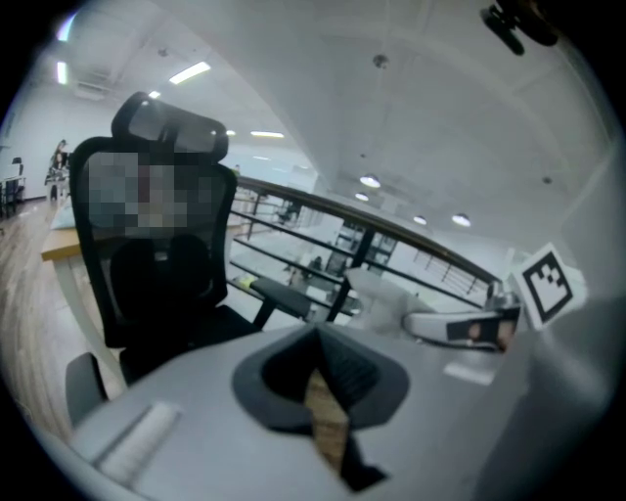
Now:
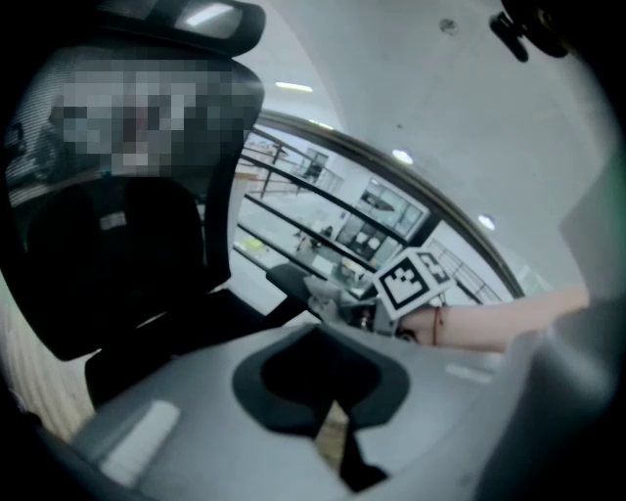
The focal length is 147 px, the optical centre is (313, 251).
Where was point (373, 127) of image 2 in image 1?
[340, 161]
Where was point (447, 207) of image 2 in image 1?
[376, 222]
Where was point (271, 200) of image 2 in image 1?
[257, 240]
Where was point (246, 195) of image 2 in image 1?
[235, 238]
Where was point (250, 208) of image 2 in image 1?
[239, 249]
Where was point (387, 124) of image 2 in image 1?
[352, 156]
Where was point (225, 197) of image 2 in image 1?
[222, 243]
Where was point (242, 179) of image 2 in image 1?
[231, 229]
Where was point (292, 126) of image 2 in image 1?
[261, 188]
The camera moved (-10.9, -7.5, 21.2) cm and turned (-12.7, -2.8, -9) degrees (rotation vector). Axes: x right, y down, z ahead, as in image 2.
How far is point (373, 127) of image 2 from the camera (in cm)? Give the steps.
Match in image 1: (340, 161)
Lens distortion: too large to triangulate
Depth ≈ 326.7 cm
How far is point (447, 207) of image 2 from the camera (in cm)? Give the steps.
Match in image 1: (376, 222)
Lens distortion: too large to triangulate
Depth ≈ 40.8 cm
